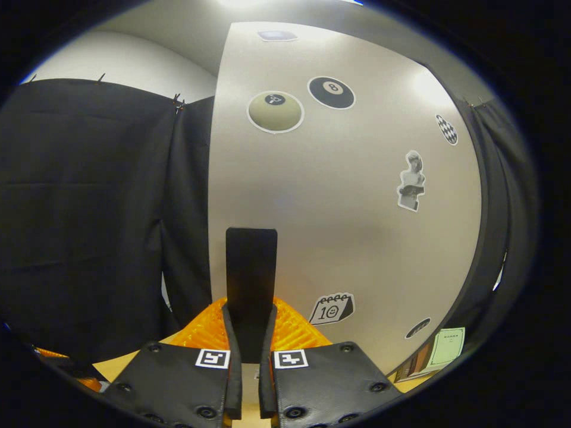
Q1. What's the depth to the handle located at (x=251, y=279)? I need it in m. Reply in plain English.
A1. From the lens, the handle located at (x=251, y=279) is about 0.105 meters away.

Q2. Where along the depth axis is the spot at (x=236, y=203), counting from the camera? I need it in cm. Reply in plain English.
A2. The depth of the spot at (x=236, y=203) is 13.9 centimeters.

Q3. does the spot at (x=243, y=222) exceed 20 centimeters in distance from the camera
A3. no

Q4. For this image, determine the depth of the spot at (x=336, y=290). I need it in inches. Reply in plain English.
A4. From where the picture was taken, the spot at (x=336, y=290) is about 5.9 inches away.

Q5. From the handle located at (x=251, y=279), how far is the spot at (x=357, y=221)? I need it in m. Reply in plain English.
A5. The handle located at (x=251, y=279) and the spot at (x=357, y=221) sit about 0.096 meters from each other.

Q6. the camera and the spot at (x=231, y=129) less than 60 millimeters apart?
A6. no

